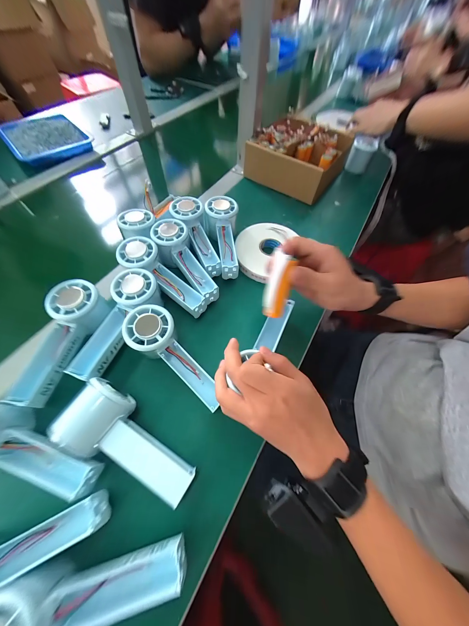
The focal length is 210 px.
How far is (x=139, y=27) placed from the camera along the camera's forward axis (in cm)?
73.7

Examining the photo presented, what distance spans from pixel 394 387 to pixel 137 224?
459 mm

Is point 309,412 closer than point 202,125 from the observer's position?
Yes

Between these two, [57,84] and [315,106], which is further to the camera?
[57,84]

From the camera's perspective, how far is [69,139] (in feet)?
1.788

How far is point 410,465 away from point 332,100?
129.5cm

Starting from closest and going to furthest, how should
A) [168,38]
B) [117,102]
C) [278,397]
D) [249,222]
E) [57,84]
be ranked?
[278,397], [249,222], [117,102], [168,38], [57,84]

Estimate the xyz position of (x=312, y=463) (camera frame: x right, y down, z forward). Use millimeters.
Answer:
(74, 142, 197)

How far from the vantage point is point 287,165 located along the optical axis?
0.452 meters

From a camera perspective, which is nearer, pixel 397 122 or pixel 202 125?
pixel 397 122

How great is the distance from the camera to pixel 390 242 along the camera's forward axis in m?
0.646

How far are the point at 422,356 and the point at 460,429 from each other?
4.51 inches

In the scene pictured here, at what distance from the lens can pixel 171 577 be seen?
0.173 metres

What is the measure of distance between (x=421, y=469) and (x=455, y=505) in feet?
0.124

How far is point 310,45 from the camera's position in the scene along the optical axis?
1.308 meters

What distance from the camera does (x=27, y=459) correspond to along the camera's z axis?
0.211 m

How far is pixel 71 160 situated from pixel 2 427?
0.588 m

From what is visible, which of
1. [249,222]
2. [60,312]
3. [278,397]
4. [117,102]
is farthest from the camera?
[117,102]

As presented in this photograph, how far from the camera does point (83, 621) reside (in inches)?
6.27

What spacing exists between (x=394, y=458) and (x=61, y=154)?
0.861 m

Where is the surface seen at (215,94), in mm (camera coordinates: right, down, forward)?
(-78, -867, 827)

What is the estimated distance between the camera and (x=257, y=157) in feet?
1.455

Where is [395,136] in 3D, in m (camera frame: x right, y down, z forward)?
(0.376, -0.412, 0.486)
